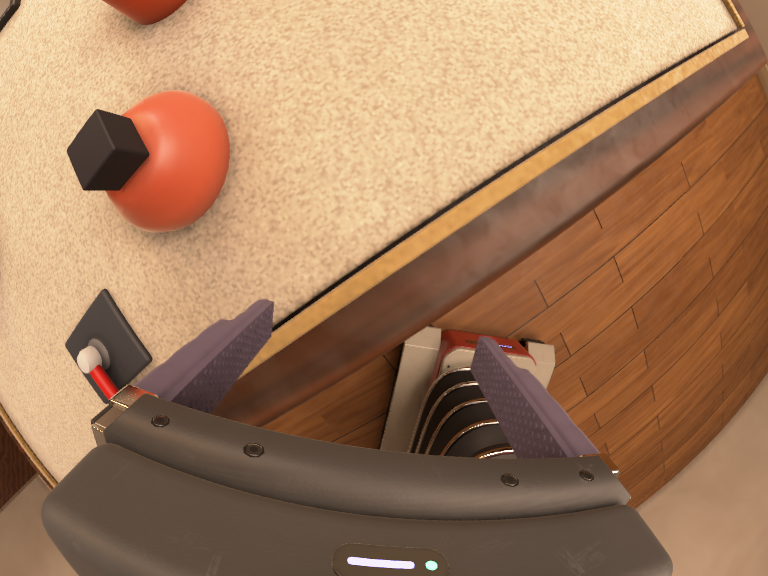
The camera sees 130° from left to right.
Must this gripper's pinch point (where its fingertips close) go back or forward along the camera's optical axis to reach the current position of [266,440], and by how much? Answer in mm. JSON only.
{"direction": "back", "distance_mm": 138}

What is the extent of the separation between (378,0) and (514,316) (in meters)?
1.049

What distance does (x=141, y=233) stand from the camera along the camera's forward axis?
247 mm

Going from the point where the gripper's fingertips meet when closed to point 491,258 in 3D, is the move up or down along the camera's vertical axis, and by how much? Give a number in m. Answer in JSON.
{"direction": "up", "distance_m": 0.055}

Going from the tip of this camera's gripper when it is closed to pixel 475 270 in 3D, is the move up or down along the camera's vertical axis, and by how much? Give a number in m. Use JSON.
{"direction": "up", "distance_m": 0.045}

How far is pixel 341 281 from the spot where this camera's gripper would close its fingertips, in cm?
8.0

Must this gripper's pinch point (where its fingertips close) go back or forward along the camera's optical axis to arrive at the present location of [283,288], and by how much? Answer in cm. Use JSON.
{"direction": "forward", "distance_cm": 5.5}

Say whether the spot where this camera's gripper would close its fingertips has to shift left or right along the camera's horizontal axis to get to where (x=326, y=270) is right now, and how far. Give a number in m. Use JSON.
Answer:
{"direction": "left", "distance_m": 0.039}

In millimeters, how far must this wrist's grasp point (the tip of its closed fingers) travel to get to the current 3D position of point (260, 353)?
111

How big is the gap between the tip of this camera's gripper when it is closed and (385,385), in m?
0.988

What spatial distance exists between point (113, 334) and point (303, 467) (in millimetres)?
324

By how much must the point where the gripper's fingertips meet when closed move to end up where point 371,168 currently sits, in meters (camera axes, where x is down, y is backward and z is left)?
(-0.119, -0.035, 0.004)

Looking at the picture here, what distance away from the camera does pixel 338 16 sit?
210mm

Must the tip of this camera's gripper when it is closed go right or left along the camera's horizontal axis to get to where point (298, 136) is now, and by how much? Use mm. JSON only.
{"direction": "left", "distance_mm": 59}

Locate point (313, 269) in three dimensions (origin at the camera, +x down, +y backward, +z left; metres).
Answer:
(-0.014, -0.258, 0.055)

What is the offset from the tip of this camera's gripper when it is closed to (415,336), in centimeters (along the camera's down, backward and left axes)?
(10.9, -75.4, -9.6)

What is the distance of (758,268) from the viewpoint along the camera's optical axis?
1.072 meters

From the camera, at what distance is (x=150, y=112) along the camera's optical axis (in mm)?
173

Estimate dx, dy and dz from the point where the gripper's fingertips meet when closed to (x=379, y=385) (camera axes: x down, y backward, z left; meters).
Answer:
(0.309, -0.938, 0.010)

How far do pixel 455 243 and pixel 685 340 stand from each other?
5.456 feet
